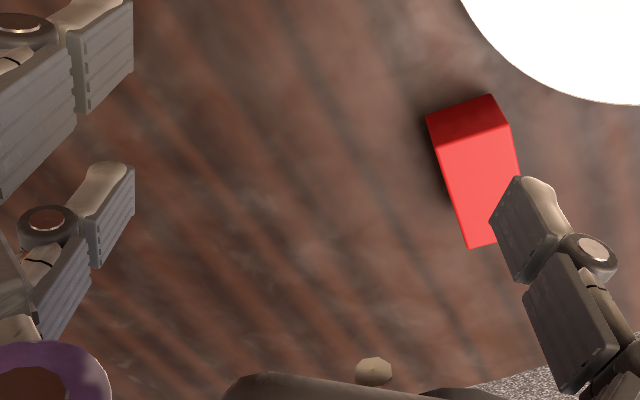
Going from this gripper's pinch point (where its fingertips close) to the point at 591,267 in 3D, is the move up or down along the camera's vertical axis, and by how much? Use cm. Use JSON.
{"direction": "down", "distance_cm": 2.8}

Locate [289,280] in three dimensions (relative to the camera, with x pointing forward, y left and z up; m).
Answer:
(0.380, 0.024, -0.063)

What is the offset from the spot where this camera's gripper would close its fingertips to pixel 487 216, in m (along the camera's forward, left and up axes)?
(0.132, -0.098, -0.020)

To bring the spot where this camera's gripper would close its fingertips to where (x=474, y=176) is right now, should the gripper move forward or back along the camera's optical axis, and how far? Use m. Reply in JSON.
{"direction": "forward", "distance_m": 0.116}

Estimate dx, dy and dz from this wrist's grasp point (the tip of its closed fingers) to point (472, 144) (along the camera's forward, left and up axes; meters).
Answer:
(0.104, -0.080, 0.019)

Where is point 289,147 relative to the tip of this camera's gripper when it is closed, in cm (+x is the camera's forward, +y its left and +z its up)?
(15.5, 2.1, 2.3)

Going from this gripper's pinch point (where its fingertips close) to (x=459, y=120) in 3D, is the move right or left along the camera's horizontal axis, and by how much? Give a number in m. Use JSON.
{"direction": "right", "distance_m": 0.077}

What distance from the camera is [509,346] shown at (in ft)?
1.37

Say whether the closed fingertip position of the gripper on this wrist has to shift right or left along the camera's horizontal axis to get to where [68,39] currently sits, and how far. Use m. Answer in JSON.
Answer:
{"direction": "left", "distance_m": 0.056}

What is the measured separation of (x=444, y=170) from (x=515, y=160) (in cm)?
3.8

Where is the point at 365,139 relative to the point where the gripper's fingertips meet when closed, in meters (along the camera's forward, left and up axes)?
(0.150, -0.027, 0.027)

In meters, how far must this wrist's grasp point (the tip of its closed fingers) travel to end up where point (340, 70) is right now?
0.14

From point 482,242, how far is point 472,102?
3.36 inches

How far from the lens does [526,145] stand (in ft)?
0.99

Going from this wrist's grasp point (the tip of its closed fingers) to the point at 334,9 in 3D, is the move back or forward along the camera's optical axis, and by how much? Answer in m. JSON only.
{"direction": "forward", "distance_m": 0.104}

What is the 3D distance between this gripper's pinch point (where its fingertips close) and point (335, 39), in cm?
13.8

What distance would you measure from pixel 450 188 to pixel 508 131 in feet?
0.14

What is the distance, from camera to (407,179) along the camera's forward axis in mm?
320

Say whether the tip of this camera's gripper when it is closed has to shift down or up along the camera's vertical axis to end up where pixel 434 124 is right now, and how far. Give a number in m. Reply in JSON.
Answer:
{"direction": "up", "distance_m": 0.033}

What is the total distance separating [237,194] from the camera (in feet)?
1.09
